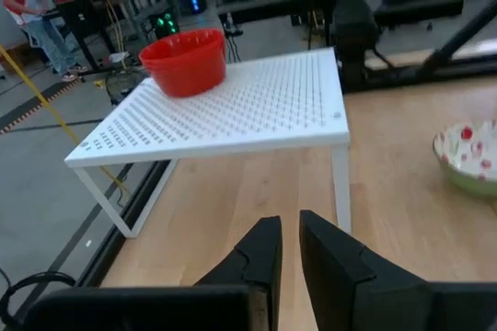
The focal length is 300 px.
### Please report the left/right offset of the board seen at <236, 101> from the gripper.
3.7 cm to the left

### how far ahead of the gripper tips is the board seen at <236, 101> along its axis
Approx. 27.9 cm

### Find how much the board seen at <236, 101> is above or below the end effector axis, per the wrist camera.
0.8 cm up

